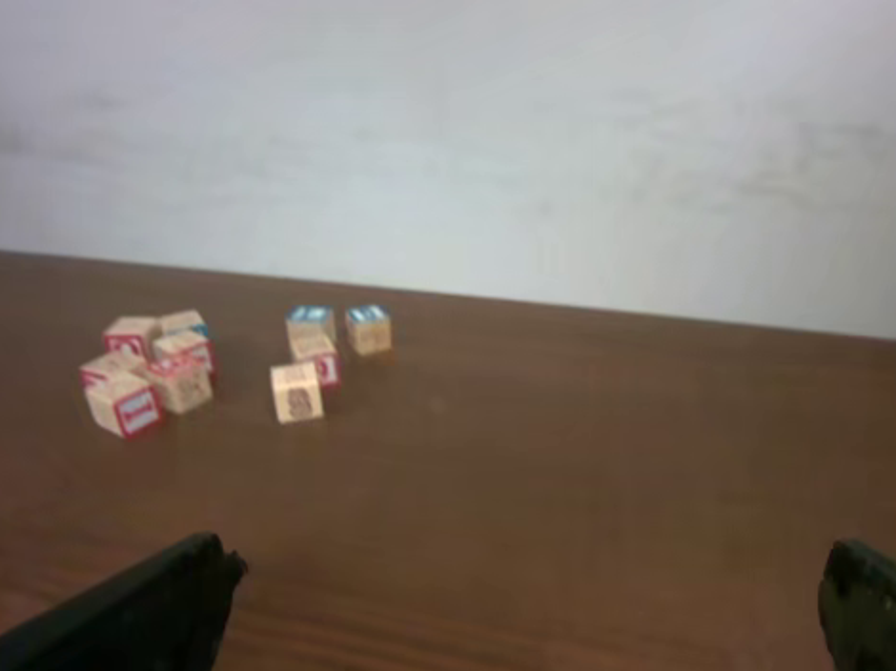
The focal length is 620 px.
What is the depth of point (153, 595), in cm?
7.6
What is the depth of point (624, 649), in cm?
29.3
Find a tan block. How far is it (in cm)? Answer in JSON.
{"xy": [292, 378], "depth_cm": 43.5}
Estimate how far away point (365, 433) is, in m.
0.44
